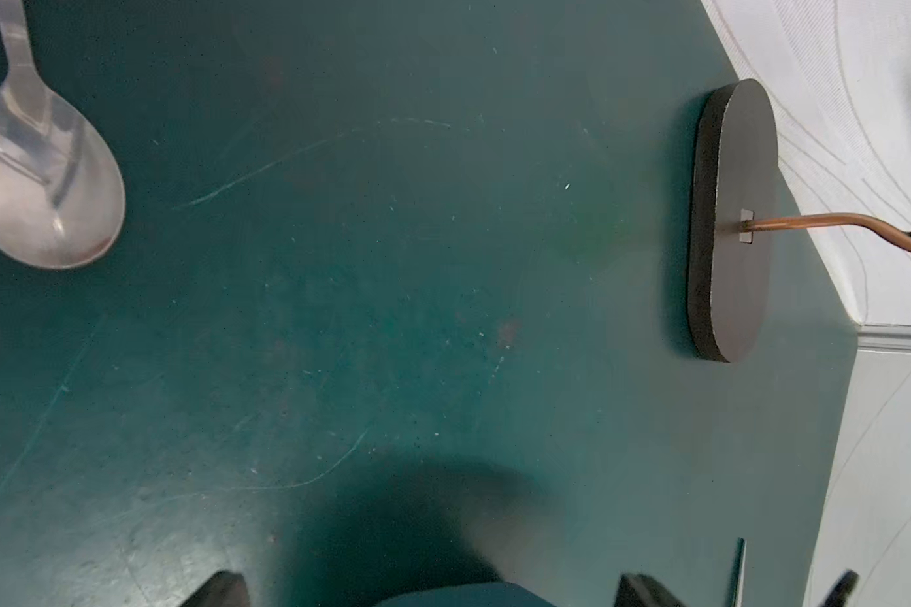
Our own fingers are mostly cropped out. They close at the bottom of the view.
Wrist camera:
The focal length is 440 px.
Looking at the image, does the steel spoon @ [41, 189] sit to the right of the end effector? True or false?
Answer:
False.
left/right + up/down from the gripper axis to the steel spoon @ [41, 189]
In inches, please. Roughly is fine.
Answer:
left: 4 / up: 3
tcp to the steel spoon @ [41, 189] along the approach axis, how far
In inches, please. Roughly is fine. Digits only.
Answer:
2
